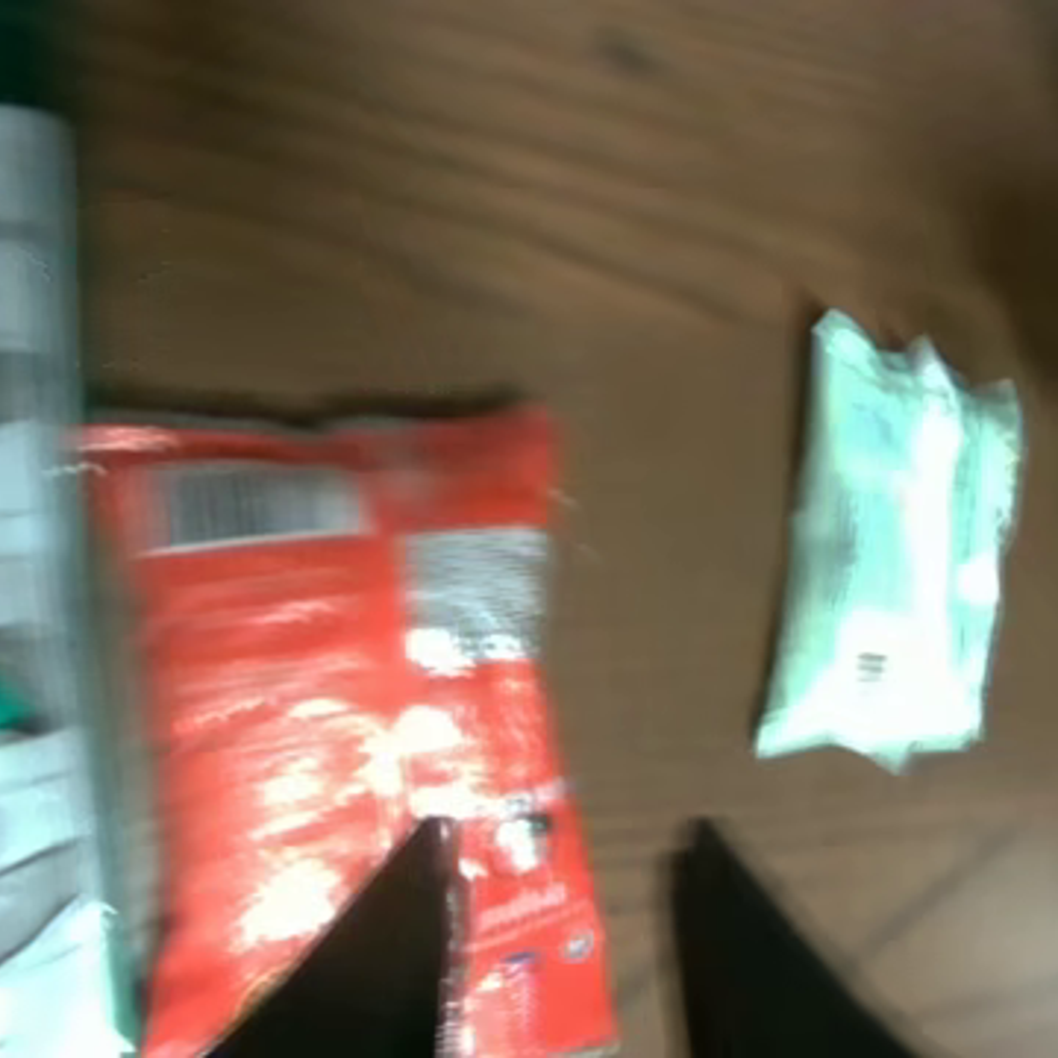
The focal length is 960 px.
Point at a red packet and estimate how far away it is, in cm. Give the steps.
Position in the image: (333, 553)
Endpoints: (157, 758), (546, 719)
Size in the image = √((546 - 157)² + (758 - 719)²) = 391 px
True size ≈ 8.7 cm
Depth = focal length × true size / size in the image = 960 × 8.7 / 391 = 21.4 cm
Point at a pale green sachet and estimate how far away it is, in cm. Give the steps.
Position in the image: (915, 439)
Endpoints: (867, 753), (926, 343)
Size in the image = √((926 - 867)² + (753 - 343)²) = 414 px
True size ≈ 13.8 cm
Depth = focal length × true size / size in the image = 960 × 13.8 / 414 = 32.0 cm
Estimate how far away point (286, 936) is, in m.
0.21
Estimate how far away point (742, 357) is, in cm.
29.8
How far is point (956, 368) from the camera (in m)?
0.34
